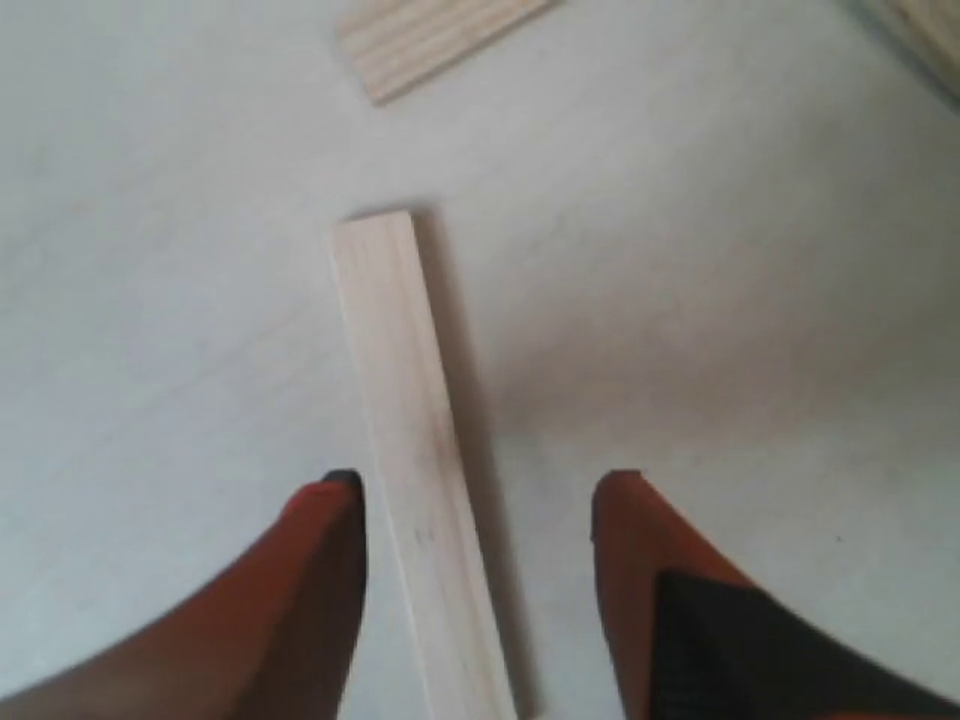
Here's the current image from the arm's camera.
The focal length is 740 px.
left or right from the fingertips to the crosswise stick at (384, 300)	left
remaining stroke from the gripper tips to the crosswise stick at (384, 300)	4 centimetres
